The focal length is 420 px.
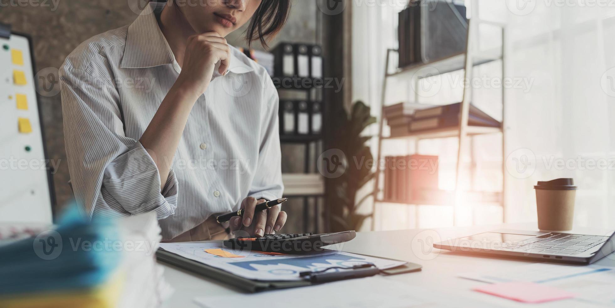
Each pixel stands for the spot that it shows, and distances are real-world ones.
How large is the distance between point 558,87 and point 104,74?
177cm

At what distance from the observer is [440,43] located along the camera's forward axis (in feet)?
8.00

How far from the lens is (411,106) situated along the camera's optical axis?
2471mm

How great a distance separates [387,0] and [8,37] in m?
2.42

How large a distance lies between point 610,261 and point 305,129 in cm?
254

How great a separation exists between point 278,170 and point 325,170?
1987mm

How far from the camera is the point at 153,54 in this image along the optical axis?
111cm

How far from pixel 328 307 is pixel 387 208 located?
2710 millimetres

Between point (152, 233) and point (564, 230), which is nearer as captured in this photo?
point (152, 233)

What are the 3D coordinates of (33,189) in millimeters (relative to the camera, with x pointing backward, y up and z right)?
(-2217, -185, -1446)

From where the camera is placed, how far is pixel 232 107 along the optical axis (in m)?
1.27

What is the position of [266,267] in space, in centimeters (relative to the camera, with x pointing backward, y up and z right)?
(-54, -15, -5)

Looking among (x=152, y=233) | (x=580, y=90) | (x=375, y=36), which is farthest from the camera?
(x=375, y=36)

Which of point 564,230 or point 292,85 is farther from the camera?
point 292,85

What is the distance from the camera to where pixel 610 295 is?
47 centimetres

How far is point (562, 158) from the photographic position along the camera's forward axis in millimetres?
1794

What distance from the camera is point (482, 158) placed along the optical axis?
2.28 meters

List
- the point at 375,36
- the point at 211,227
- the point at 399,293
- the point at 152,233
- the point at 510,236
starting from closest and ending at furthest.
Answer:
the point at 152,233, the point at 399,293, the point at 510,236, the point at 211,227, the point at 375,36

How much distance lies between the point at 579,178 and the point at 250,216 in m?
1.47

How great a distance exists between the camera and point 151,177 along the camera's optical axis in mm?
838

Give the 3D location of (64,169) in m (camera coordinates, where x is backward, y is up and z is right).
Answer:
(-2.91, -0.11, -1.68)

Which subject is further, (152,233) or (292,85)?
(292,85)

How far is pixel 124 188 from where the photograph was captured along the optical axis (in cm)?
84
